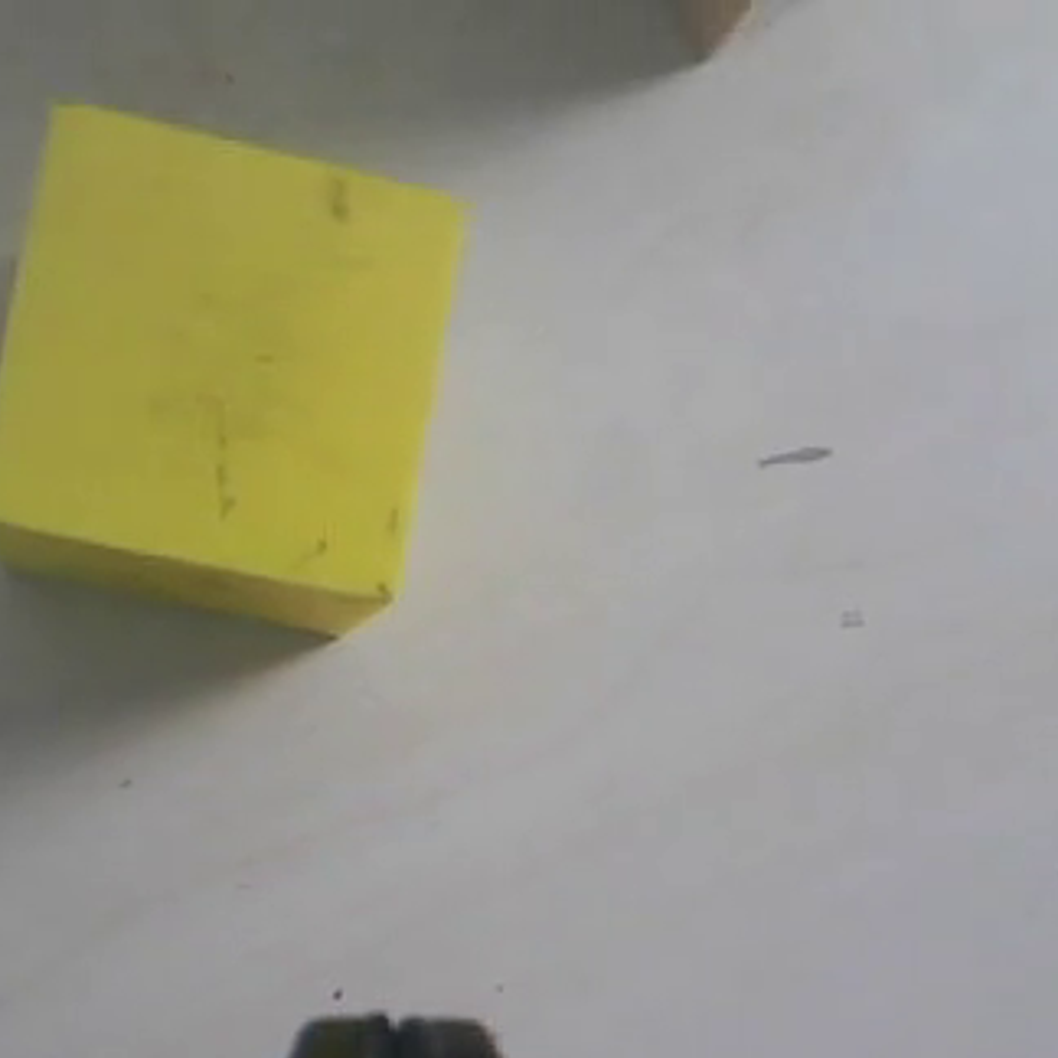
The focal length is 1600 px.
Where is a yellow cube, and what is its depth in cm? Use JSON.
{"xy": [226, 318], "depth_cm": 22.9}
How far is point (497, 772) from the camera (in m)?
0.29
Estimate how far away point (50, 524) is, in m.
0.23
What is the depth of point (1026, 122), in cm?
31.2
